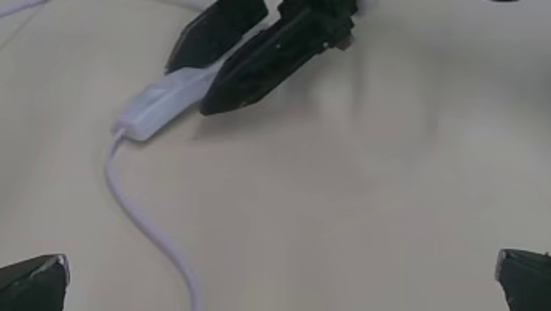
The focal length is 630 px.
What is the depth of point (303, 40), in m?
0.319
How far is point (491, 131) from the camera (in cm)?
36.5
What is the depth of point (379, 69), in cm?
40.0
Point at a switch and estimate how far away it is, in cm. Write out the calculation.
Location: (153, 110)
Edges: (116, 136), (220, 59)
Span in pixels = sqrt((220 - 116)^2 + (136 - 59)^2) = 129 px
Physical span: about 7.5 cm
Depth = focal length * physical span / span in pixels = 630 * 7.5 / 129 = 36.6 cm
